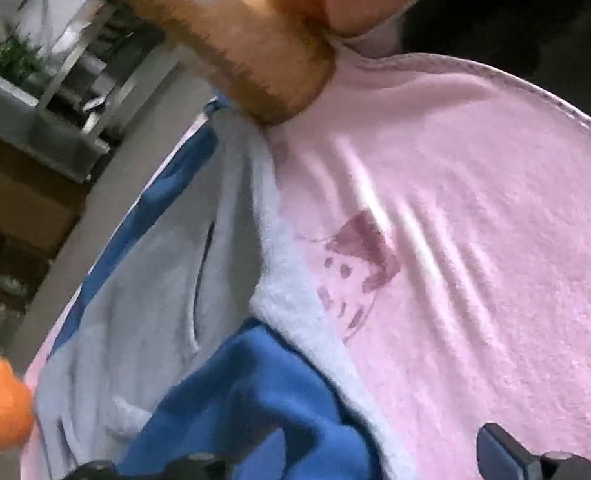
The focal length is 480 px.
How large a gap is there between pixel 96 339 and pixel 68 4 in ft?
7.027

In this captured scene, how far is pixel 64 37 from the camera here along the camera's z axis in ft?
6.512

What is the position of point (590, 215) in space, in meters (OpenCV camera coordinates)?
(0.127, -0.015, 0.182)

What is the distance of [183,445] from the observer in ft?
0.837

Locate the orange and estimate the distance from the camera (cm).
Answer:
(4,407), 52.9 cm

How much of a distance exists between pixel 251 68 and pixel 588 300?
289 mm

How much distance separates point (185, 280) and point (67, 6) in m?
2.221

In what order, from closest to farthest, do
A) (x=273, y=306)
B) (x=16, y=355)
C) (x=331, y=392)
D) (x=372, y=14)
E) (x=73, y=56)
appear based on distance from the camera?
1. (x=331, y=392)
2. (x=273, y=306)
3. (x=372, y=14)
4. (x=73, y=56)
5. (x=16, y=355)

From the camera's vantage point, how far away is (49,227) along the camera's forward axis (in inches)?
87.65

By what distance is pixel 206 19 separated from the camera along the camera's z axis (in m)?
0.321

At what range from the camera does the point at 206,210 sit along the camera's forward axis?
39.0cm

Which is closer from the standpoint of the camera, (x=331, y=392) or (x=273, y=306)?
(x=331, y=392)

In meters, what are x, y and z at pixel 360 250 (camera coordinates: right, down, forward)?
(0.036, 0.006, 0.267)

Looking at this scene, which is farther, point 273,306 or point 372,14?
point 372,14

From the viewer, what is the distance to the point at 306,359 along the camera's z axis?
0.213 metres

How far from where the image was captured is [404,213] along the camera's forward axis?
0.845 ft

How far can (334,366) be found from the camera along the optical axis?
0.661ft

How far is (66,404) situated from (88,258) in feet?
5.295

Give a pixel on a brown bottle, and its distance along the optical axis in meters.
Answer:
(220,23), 0.326 meters
